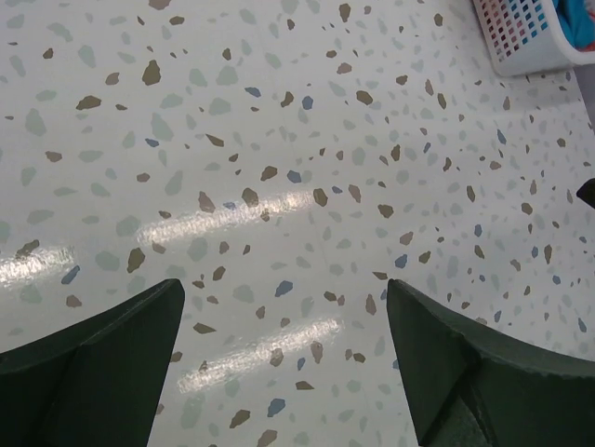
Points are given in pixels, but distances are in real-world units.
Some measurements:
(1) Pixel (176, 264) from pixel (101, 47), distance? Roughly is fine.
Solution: 0.19 m.
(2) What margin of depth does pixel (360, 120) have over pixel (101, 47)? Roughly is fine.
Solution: 0.09 m.
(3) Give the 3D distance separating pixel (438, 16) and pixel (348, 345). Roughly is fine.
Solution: 0.42 m.
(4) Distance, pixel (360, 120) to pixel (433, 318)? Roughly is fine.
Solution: 0.33 m.
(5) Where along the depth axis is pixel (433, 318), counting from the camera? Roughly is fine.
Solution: 0.10 m.
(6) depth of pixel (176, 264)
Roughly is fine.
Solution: 0.30 m.
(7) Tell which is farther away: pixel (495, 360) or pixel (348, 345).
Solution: Pixel (348, 345).
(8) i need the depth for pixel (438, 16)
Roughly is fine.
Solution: 0.46 m.
